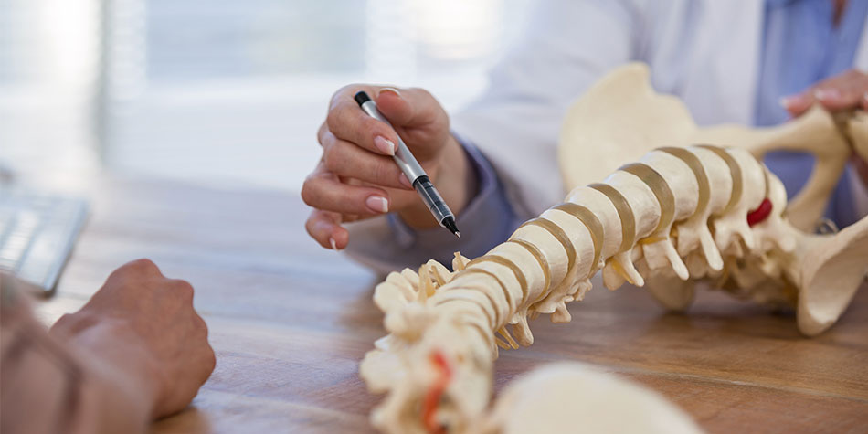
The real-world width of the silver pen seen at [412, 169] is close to 1.1 cm.
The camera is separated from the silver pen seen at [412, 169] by 82.6 cm.
